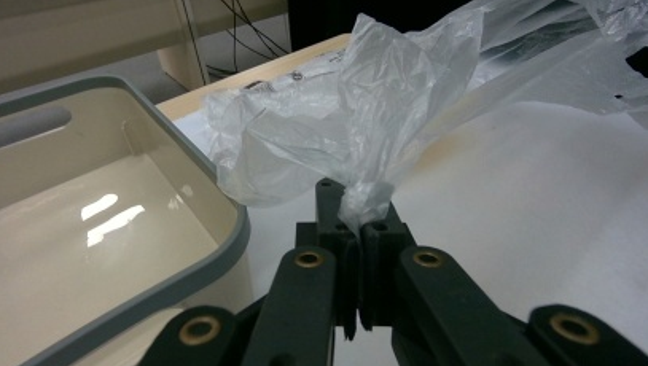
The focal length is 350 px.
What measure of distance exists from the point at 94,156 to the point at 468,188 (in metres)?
0.370

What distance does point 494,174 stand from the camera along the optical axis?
0.339 meters

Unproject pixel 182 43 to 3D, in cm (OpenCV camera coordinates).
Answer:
(-67.0, -66.0, 160.2)

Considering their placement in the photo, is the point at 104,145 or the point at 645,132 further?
the point at 645,132

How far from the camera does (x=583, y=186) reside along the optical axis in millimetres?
324

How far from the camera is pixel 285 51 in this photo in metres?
1.888

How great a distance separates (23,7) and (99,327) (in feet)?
5.077

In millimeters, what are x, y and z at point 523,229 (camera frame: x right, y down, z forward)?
(165, 39, 288)

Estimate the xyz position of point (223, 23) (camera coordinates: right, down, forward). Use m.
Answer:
(-0.483, -0.771, 1.635)

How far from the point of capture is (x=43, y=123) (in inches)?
13.46

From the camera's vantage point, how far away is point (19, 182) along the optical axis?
0.311 m

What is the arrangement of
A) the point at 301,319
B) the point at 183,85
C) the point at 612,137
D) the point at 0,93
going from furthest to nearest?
the point at 183,85, the point at 0,93, the point at 612,137, the point at 301,319

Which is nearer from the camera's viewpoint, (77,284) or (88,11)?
(77,284)

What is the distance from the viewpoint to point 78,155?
33.3 cm

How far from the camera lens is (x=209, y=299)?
0.181 metres

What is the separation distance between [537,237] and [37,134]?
1.563ft

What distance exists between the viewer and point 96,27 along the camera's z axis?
1331 millimetres

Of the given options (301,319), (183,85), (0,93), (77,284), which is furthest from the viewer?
(183,85)

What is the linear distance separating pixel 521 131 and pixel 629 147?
0.104m

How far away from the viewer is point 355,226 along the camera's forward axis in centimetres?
8.9

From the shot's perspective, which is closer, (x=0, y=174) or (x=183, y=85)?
(x=0, y=174)

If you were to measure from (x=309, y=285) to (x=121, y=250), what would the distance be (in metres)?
0.264

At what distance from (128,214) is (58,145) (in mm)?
103
